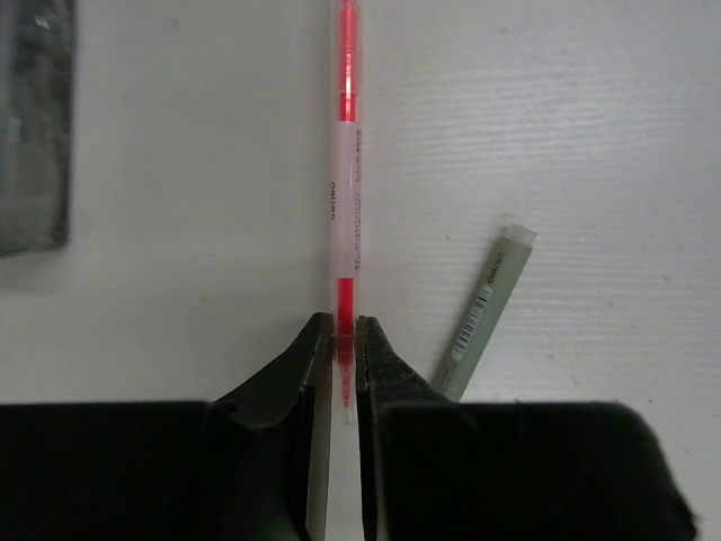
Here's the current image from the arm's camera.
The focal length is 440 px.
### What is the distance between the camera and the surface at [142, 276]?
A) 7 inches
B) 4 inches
A

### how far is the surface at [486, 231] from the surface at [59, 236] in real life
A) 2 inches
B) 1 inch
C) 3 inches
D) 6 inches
D

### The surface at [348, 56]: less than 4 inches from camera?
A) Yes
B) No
B

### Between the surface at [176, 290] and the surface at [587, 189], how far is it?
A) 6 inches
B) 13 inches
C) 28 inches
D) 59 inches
A

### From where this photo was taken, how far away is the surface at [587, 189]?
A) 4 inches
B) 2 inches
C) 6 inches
C

